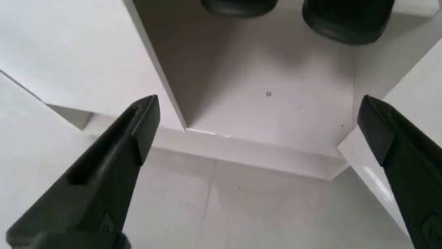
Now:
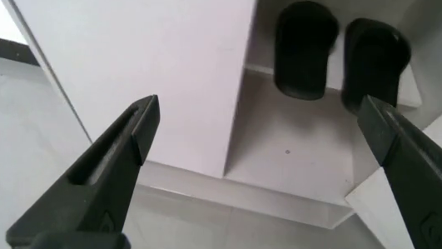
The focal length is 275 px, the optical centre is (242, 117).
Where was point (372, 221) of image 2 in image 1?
[369, 175]
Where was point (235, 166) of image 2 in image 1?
[202, 116]
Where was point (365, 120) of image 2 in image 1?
on the gripper
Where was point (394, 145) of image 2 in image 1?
on the gripper
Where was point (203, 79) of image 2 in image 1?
[91, 3]
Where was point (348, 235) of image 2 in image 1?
[353, 185]
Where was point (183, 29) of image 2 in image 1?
out of view
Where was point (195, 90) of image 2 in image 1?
[92, 21]
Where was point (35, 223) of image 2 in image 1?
on the gripper
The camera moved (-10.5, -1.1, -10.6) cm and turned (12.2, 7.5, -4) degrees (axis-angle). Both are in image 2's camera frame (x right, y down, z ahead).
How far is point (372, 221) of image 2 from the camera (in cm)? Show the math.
In image 1: (369, 175)
Lens distortion: small
Corrected for the turn = (369, 175) rotated by (-12.2, -7.5, 4) degrees = (329, 243)
Disparity in x = 329 − 372 = -43 px
Pixels from centre = 329 − 242 = 87 px
Depth = (focal length × move right − pixels from centre × move ahead) ÷ disparity = (275 × (-10.5) − 87 × (-10.6)) ÷ (-43) = (-2887.5 − (-922.2)) ÷ (-43) = -1965.3 ÷ (-43) = 45.7 cm
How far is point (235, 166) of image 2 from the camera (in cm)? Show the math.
In image 1: (202, 116)
Lens distortion: small
Corrected for the turn = (202, 116) rotated by (-12.2, -7.5, 4) degrees = (161, 172)
Disparity in x = 161 − 235 = -74 px
Pixels from centre = 161 − 242 = -81 px
Depth = (focal length × move right − pixels from centre × move ahead) ÷ disparity = (275 × (-10.5) − (-81) × (-10.6)) ÷ (-74) = (-2887.5 − 858.6) ÷ (-74) = -3746.1 ÷ (-74) = 50.6 cm
